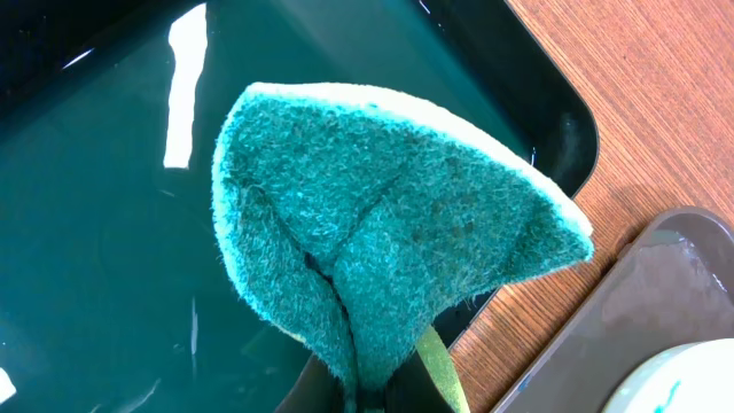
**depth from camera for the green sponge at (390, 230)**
74 millimeters.

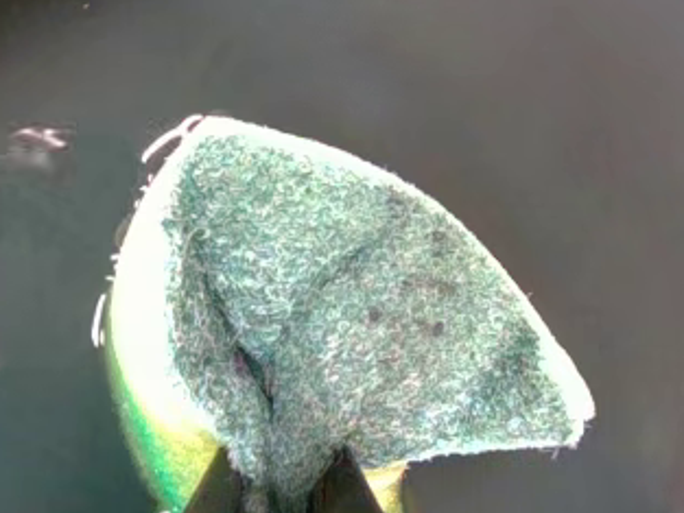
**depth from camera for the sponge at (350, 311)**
92 millimeters.

